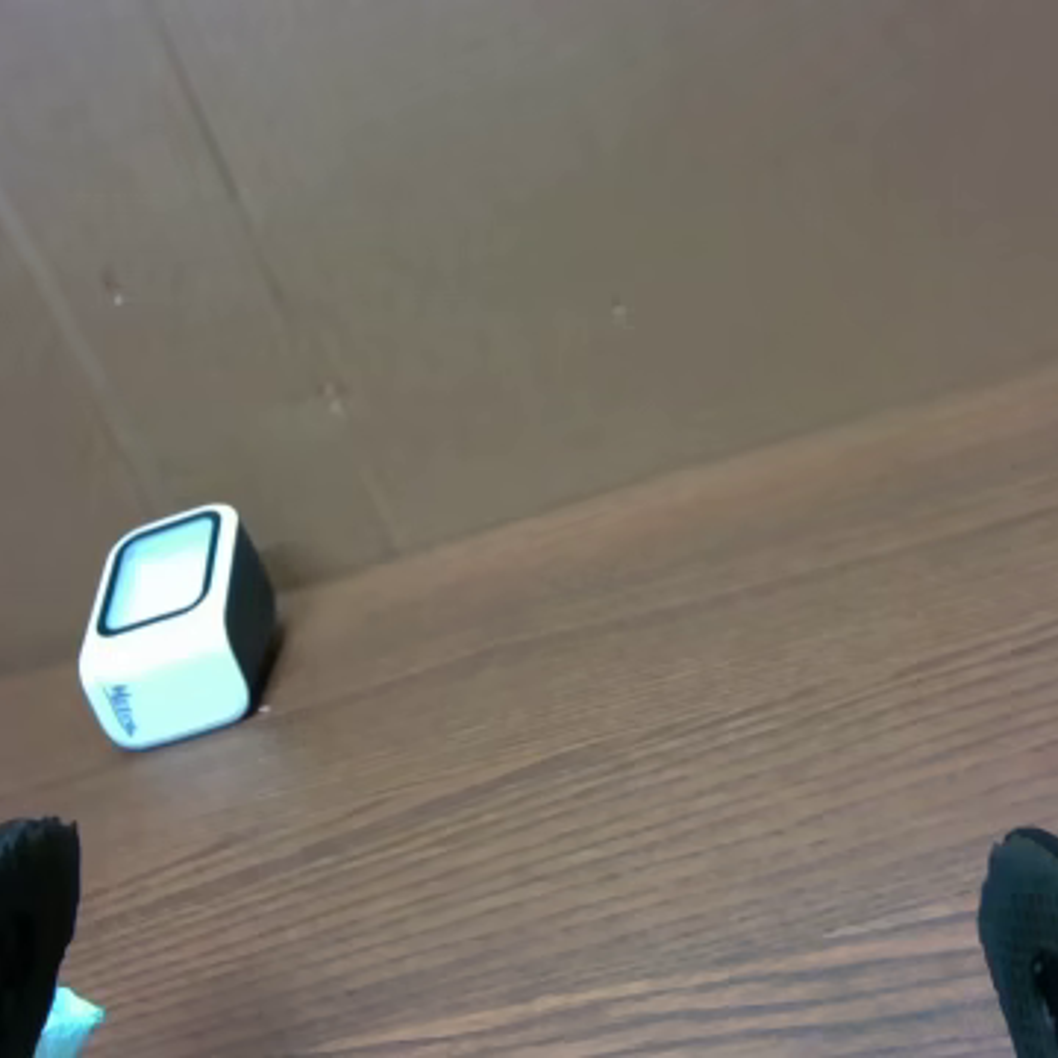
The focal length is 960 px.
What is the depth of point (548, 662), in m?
0.475
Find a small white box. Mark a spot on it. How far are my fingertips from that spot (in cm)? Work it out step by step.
Where the fingertips would meet: pixel (530, 875), depth ≈ 9.5 cm
Small white box: pixel (183, 618), depth ≈ 51.7 cm
Forward = object depth - fingertip depth = 51.7 - 9.5 = 42.2 cm
Right of the fingertips ≈ -18.9 cm
Down from the fingertips ≈ 1.6 cm
Total distance = √(forward² + right² + down²) = √(42.2² + (-18.9)² + 1.6²) = 46.3 cm
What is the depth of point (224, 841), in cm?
43.2
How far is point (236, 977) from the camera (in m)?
0.355
